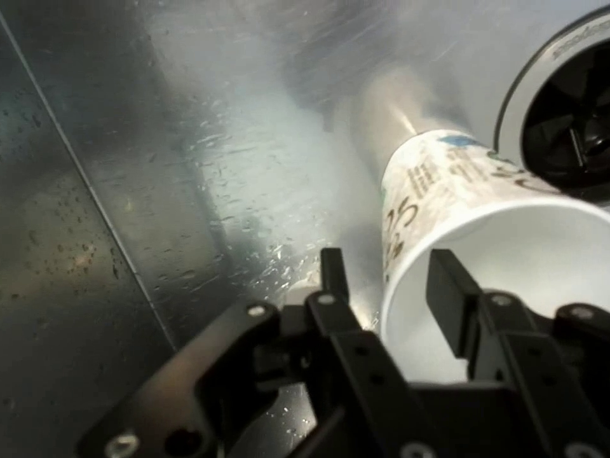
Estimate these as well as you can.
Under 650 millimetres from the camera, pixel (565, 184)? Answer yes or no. yes
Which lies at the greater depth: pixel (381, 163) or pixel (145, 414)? pixel (381, 163)
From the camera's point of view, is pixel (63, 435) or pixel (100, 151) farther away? pixel (100, 151)
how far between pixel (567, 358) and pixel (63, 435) 214 millimetres
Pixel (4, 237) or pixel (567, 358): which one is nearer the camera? pixel (567, 358)
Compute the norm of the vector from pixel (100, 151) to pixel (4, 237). 75 millimetres
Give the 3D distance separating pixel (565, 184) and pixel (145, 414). 270 millimetres
